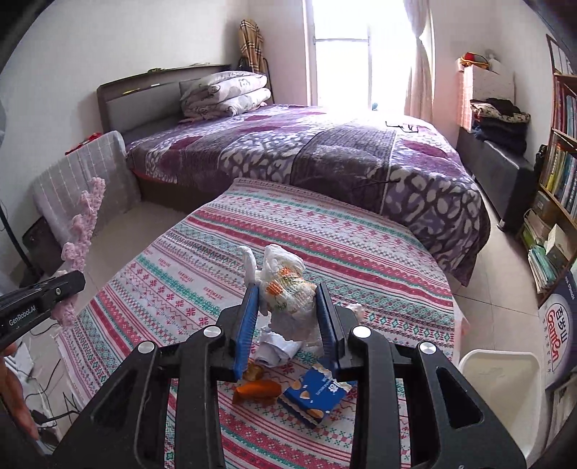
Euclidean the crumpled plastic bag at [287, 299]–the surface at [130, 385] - 8.7cm
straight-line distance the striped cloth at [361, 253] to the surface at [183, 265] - 33.2cm
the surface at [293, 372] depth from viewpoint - 23.7cm
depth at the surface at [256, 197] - 56.7cm
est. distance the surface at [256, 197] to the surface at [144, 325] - 40.4cm
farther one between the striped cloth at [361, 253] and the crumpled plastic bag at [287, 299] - the striped cloth
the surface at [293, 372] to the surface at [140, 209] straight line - 132.4cm
